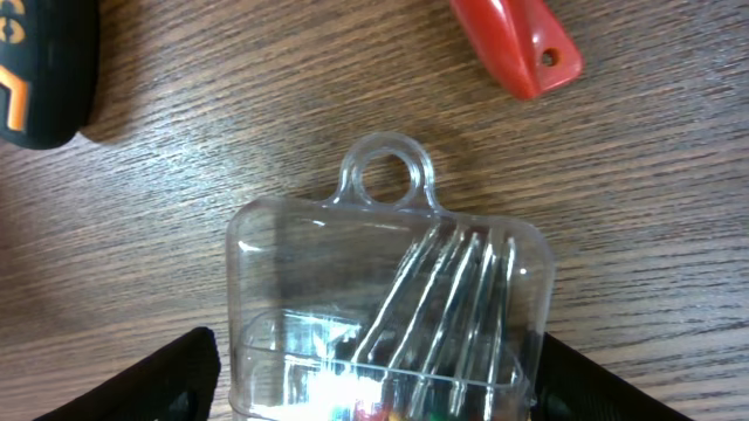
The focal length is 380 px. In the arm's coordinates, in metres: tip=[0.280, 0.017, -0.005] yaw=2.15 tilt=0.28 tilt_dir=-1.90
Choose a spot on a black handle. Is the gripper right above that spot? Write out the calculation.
Black handle: at (41, 70)
Where the gripper would land: (370, 348)
Error right in the image ~ -0.077 m
Error up in the image ~ 0.067 m
Image right, in the arm's axes = (cos(yaw), sin(yaw)) = (cos(2.15), sin(2.15)) = (-0.547, 0.837)
Image up, in the arm's axes = (-sin(yaw), cos(yaw)) = (-0.837, -0.547)
Move = error right * image right + error up * image up = -0.077 * (-0.547, 0.837) + 0.067 * (-0.837, -0.547) = (-0.014, -0.101) m
Goal = tip + move = (0.280, 0.017) + (-0.014, -0.101) = (0.266, -0.084) m
Length of the move = sqrt((-0.014)**2 + (-0.101)**2) = 0.102 m
Lined up (within 0.02 m)? 0.102 >= 0.02, so no
